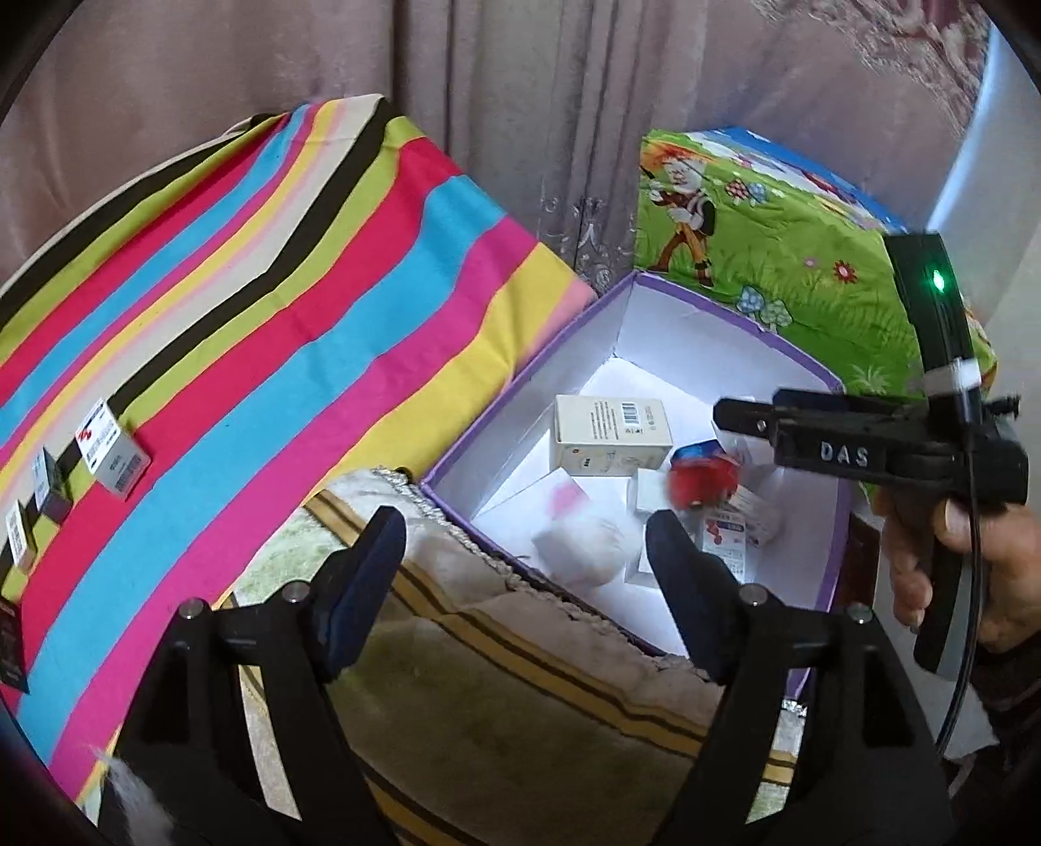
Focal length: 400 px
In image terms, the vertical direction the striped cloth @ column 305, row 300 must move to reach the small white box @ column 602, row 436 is down.
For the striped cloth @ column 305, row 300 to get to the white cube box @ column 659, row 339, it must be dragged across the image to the right.
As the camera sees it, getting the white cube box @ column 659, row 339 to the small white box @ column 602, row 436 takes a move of 0.081 m to the left, 0.094 m down and 0.092 m back.
